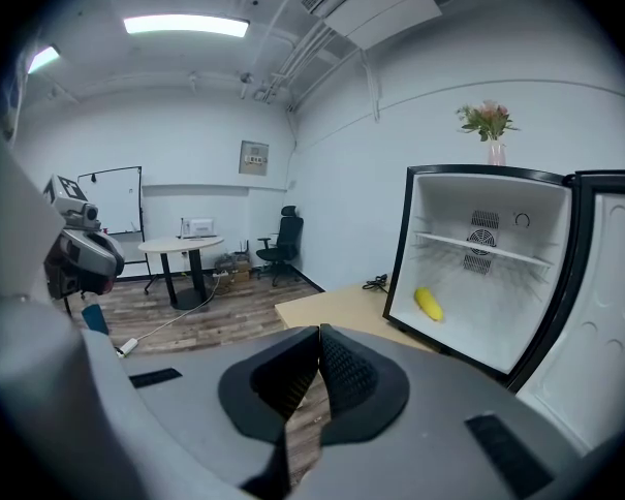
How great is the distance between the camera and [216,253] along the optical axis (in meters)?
2.303

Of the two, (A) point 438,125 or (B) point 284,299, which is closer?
(A) point 438,125

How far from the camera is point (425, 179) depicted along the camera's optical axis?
322 millimetres

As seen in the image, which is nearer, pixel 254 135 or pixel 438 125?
pixel 438 125

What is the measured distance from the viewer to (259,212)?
2.524m

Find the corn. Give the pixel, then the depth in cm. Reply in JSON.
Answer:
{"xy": [430, 303], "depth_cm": 40.3}

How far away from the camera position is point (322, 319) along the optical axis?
48.0 cm

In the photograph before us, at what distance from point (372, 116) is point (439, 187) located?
1390 mm

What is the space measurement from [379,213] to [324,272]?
1.067 metres

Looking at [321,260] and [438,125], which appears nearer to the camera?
[438,125]

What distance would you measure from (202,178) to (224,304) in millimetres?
1806

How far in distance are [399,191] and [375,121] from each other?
0.755 m

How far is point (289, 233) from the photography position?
2518 mm

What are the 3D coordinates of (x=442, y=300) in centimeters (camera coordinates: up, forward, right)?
(-18.1, 44.2, 46.2)

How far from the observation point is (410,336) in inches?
15.28

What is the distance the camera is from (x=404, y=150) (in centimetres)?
97.1

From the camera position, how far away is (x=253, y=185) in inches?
92.54

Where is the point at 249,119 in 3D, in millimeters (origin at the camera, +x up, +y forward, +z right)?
(2117, 2015, -1051)
